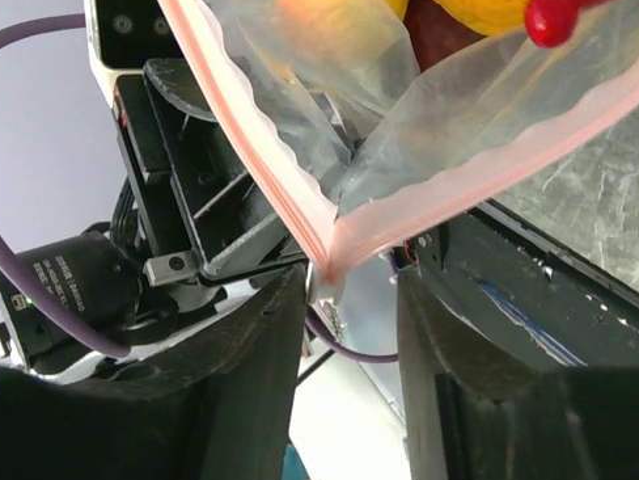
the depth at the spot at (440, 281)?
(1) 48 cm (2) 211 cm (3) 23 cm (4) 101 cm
(1) 48 cm
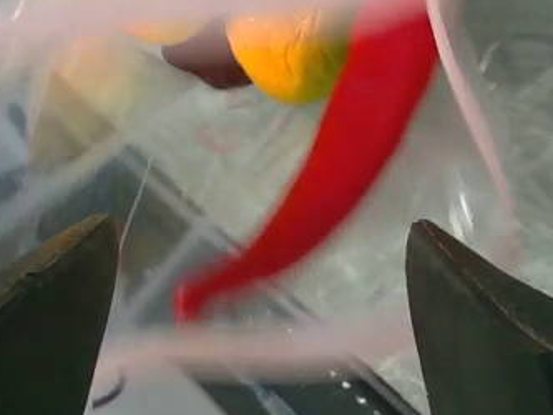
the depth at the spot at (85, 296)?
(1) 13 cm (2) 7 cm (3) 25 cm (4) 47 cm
(1) 13 cm
